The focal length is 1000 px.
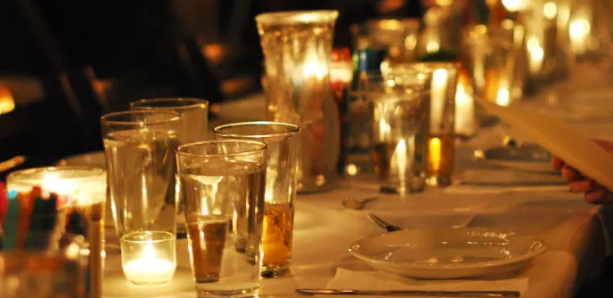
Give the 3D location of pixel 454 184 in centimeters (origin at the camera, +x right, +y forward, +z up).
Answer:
(26, 174, -6)

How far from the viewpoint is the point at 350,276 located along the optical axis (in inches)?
46.7

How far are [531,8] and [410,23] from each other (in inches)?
24.0

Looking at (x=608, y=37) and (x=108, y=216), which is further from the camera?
(x=608, y=37)

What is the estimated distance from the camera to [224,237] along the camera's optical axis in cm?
107

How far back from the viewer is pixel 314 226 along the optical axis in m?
1.46

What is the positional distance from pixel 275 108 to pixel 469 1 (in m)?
1.76

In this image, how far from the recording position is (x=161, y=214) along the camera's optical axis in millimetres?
1269

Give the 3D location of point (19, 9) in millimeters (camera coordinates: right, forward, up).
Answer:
(-1405, 4875, 684)

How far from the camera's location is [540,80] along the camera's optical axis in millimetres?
3149

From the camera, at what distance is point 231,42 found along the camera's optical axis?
6575mm

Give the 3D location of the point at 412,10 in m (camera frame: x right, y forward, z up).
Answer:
(0.42, 3.95, 0.54)

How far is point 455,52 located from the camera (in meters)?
2.17

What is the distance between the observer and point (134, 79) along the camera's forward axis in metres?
2.63

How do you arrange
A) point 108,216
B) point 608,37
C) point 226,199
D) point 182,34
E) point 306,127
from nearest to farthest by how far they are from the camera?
1. point 226,199
2. point 108,216
3. point 306,127
4. point 608,37
5. point 182,34

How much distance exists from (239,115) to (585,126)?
2.65 feet

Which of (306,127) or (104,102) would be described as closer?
(306,127)

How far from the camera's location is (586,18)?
3.86 metres

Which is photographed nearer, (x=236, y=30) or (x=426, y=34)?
(x=426, y=34)

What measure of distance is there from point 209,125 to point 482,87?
944 mm

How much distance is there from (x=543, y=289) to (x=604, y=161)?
0.40 metres

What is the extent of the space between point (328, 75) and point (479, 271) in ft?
2.14

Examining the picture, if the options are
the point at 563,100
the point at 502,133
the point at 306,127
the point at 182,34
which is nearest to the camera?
the point at 306,127
